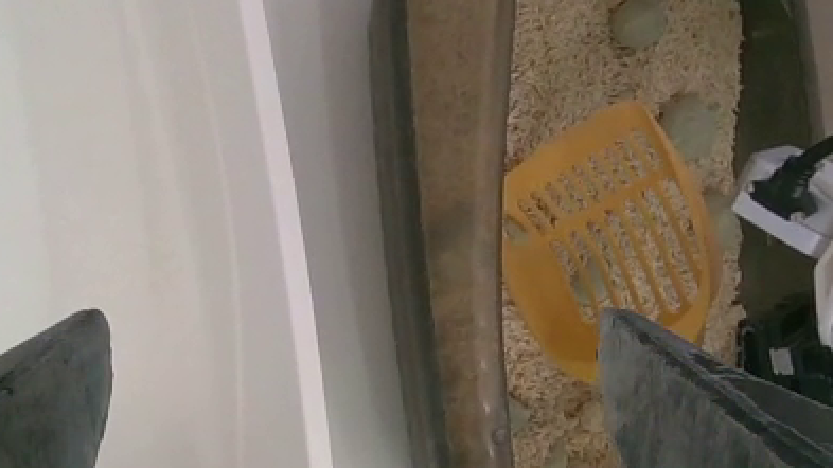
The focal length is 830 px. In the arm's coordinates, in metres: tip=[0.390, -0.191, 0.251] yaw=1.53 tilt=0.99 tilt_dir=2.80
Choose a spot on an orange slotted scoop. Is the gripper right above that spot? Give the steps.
Orange slotted scoop: at (615, 225)
Where the gripper would land: (141, 297)
Gap right in the image ≈ 0.251 m
Gap up in the image ≈ 0.034 m
Image right, in the arm's axes = (cos(yaw), sin(yaw)) = (cos(1.53), sin(1.53)) = (0.041, 0.999)
Image up, in the arm's axes = (-sin(yaw), cos(yaw)) = (-0.999, 0.041)
Move = gap right × image right + gap up × image up = 0.251 × (0.041, 0.999) + 0.034 × (-0.999, 0.041) = (-0.024, 0.252) m
Goal = tip + move = (0.390, -0.191) + (-0.024, 0.252) = (0.366, 0.061) m
Length of the move = √((-0.024)² + 0.252²) = 0.253 m
Lined up (within 0.02 m)? 0.253 ≥ 0.02, so no
